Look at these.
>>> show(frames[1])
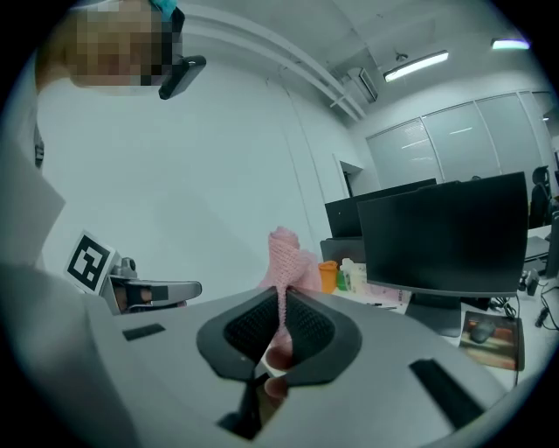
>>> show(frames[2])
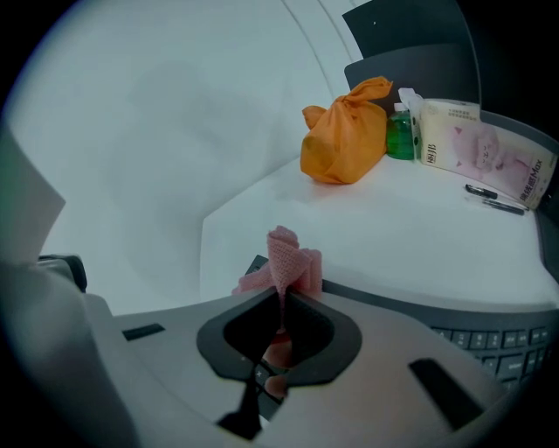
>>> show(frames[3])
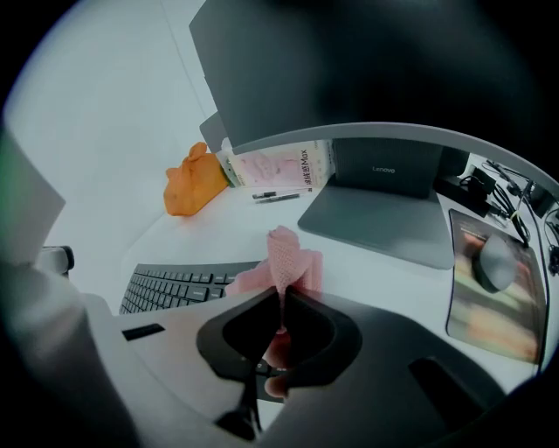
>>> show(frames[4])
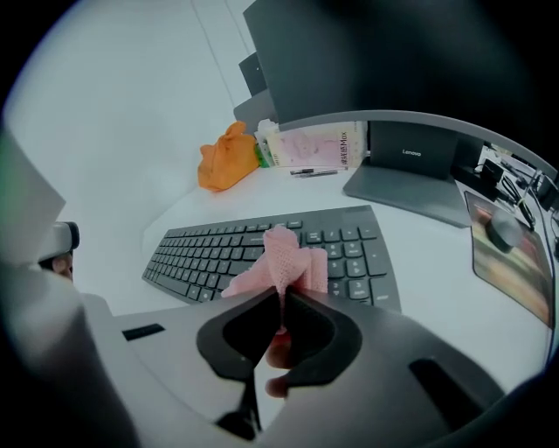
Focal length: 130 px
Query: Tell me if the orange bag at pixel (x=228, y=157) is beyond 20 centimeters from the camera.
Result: yes
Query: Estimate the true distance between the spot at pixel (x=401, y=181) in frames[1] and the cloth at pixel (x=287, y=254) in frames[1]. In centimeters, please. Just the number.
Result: 305
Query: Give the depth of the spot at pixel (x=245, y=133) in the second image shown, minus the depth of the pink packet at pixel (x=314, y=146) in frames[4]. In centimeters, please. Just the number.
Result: 12
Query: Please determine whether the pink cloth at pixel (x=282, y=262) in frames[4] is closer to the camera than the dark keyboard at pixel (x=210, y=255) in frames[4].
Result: yes
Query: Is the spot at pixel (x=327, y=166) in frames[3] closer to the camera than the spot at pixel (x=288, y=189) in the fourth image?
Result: yes
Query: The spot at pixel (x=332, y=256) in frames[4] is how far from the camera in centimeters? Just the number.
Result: 12
